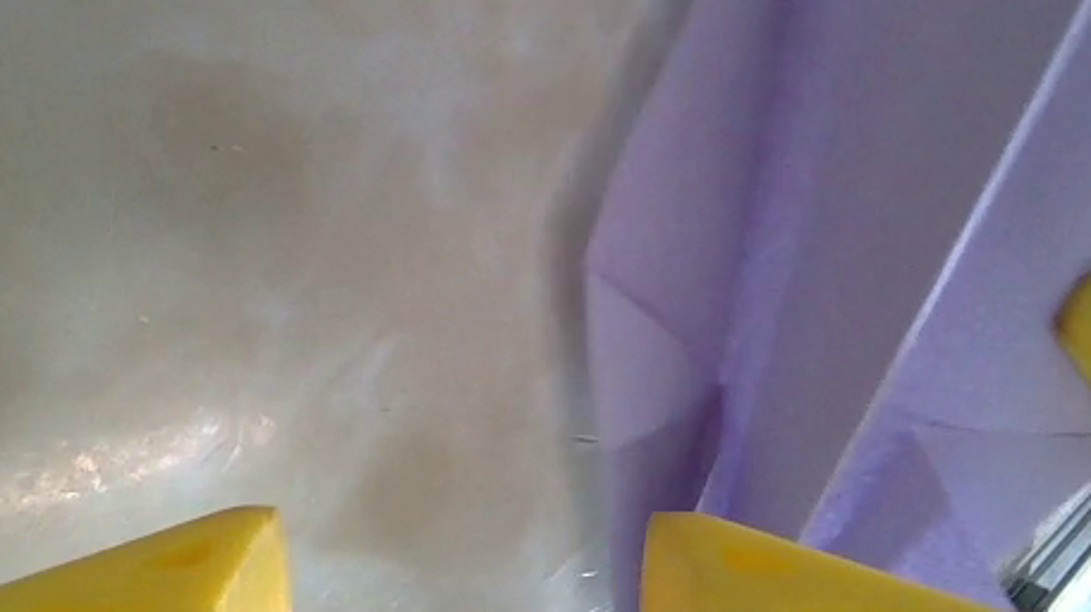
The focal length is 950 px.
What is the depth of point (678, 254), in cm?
19.1
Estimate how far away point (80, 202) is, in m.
0.108
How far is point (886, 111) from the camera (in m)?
0.173
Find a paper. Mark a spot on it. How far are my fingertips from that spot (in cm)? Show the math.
Where the fingertips would meet: at (466, 556), depth ≈ 9.4 cm
Paper: at (922, 115), depth ≈ 16.8 cm
Ahead = object depth - fingertip depth = 16.8 - 9.4 = 7.4 cm
Right of the fingertips ≈ 8.3 cm
Down from the fingertips ≈ -5.2 cm
Straight-line distance = sqrt(ahead^2 + right^2 + down^2) = sqrt(7.4^2 + 8.3^2 + (-5.2)^2) = 12.3 cm
